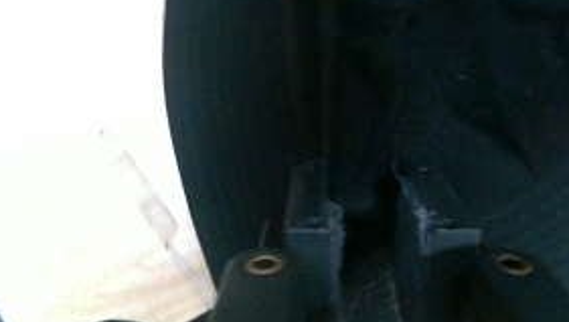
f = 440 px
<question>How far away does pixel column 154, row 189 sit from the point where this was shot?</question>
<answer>About 18.6 cm.</answer>
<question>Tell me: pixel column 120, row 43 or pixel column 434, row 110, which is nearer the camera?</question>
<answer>Pixel column 434, row 110.</answer>
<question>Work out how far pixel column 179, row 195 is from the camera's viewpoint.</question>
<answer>About 18.4 cm.</answer>
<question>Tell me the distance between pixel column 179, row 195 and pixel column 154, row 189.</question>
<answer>About 1.1 cm.</answer>
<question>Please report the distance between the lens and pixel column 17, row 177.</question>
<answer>About 19.7 cm.</answer>
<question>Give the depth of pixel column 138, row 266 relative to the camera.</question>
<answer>About 18.3 cm.</answer>
